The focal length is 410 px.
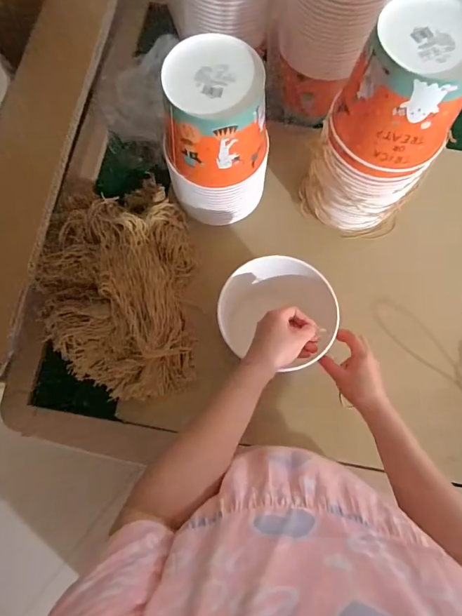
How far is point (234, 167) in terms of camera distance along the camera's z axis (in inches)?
23.03

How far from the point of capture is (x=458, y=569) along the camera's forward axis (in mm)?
331

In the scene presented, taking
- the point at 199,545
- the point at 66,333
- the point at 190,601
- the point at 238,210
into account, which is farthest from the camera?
the point at 238,210

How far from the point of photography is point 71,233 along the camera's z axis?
0.67 m

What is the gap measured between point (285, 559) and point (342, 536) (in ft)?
0.20

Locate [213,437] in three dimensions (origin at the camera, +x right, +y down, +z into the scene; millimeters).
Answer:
(-19, 145, 458)

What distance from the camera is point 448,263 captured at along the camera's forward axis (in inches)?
30.38

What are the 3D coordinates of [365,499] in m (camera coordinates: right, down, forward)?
(0.136, 0.193, 0.413)

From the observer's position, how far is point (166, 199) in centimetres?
71.7

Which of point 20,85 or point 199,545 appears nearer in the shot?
point 199,545

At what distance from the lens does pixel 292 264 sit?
59.4cm

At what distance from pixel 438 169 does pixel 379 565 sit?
79.1 cm

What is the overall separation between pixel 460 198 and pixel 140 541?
2.692ft

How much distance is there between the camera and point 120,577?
306mm

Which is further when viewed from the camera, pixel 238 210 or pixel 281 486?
pixel 238 210

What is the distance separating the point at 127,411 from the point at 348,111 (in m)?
0.53

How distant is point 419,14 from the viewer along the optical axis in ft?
1.53

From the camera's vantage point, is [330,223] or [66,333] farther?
[330,223]

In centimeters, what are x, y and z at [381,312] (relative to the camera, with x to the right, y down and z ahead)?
(26.3, 0.8, 71.6)

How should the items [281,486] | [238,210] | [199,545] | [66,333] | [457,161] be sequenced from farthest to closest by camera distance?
[457,161], [238,210], [66,333], [281,486], [199,545]

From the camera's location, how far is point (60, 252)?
659 mm

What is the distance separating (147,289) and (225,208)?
19.5cm

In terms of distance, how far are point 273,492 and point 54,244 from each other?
506 millimetres
